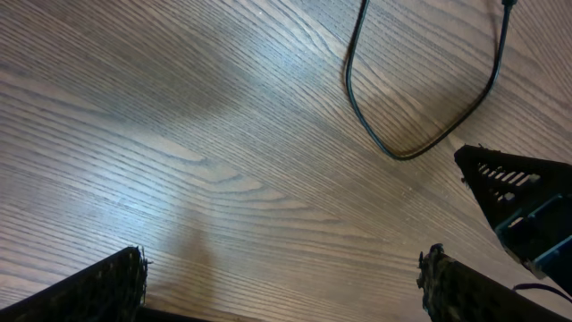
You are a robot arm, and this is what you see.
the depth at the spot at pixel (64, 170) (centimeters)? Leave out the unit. 25.6
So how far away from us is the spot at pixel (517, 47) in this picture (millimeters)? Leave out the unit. 324
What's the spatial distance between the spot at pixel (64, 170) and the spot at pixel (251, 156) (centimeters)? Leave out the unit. 16.8
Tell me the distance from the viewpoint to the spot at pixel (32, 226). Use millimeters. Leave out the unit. 270
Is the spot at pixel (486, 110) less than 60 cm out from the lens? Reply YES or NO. YES
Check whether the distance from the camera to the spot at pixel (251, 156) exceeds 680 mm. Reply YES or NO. NO
